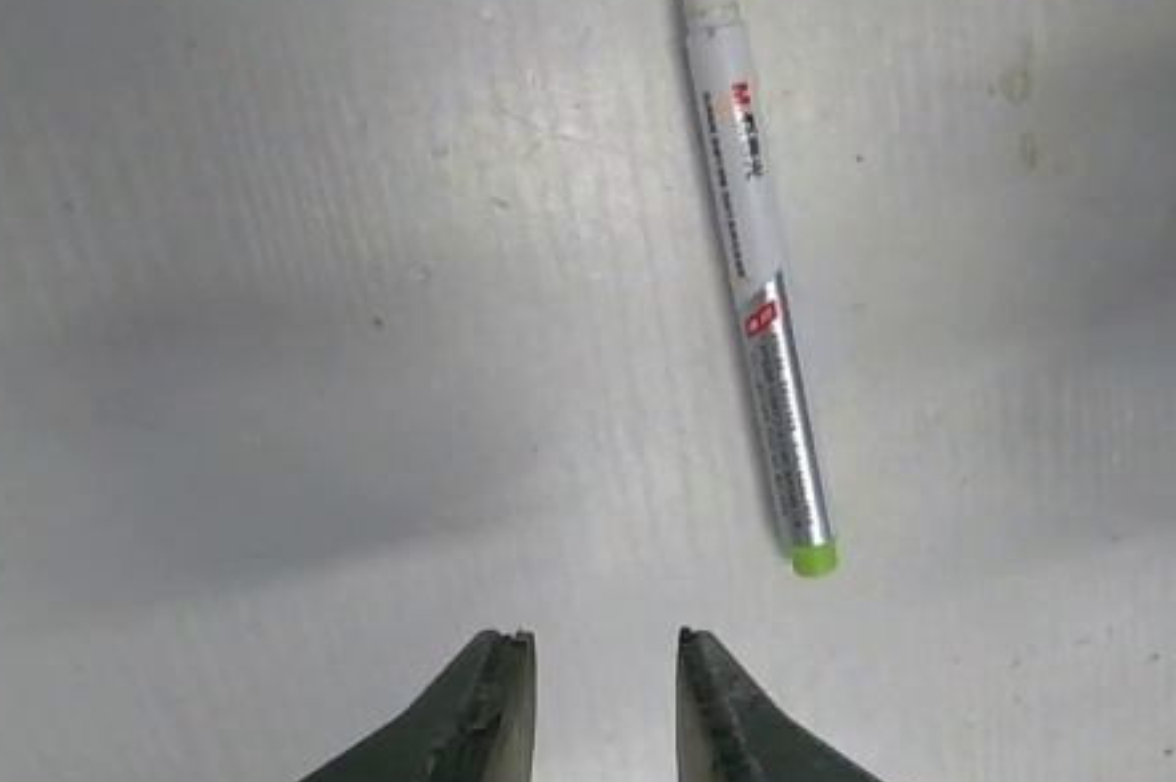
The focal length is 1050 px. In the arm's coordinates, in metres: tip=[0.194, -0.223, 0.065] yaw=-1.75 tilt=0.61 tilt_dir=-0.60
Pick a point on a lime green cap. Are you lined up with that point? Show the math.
Lime green cap: pixel (810, 562)
Where the gripper would land if lowered vertically: (532, 539)
Gap right in the picture: about 0.054 m
Gap up in the picture: about -0.007 m
Picture right, in the arm's axes = (cos(yaw), sin(yaw)) = (cos(-1.75), sin(-1.75)) = (-0.178, -0.984)
Picture up, in the arm's axes = (-sin(yaw), cos(yaw)) = (0.984, -0.178)
Move = gap right * picture right + gap up * picture up = 0.054 * (-0.178, -0.984) + (-0.007) * (0.984, -0.178) = (-0.017, -0.052) m
Target = tip + move = (0.194, -0.223) + (-0.017, -0.052) = (0.177, -0.275) m
Length of the move = sqrt((-0.017)^2 + (-0.052)^2) = 0.055 m
Lined up (within 0.02 m)? 0.055 >= 0.02, so no
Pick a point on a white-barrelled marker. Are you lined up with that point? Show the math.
White-barrelled marker: pixel (722, 65)
Where the gripper would land if lowered vertically: (532, 539)
Gap right in the picture: about 0.033 m
Gap up in the picture: about 0.082 m
Picture right, in the arm's axes = (cos(yaw), sin(yaw)) = (cos(-1.75), sin(-1.75)) = (-0.178, -0.984)
Picture up, in the arm's axes = (-sin(yaw), cos(yaw)) = (0.984, -0.178)
Move = gap right * picture right + gap up * picture up = 0.033 * (-0.178, -0.984) + 0.082 * (0.984, -0.178) = (0.075, -0.047) m
Target = tip + move = (0.194, -0.223) + (0.075, -0.047) = (0.269, -0.270) m
Length of the move = sqrt(0.075^2 + (-0.047)^2) = 0.089 m
Lined up (within 0.02 m)? 0.089 >= 0.02, so no
